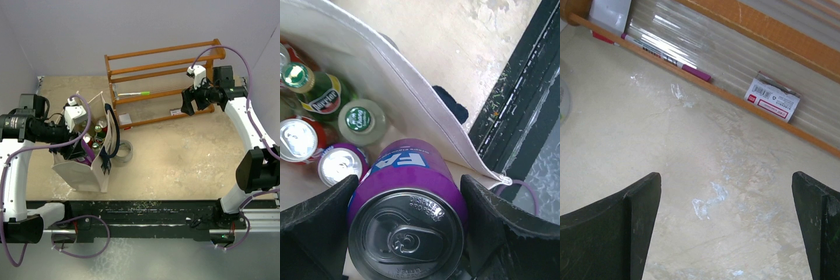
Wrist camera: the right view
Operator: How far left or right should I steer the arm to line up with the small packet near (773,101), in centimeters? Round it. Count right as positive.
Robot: 6
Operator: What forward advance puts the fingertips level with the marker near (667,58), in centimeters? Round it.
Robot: 23
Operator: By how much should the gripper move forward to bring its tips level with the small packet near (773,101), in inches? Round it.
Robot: 7
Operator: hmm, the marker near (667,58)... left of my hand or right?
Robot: left
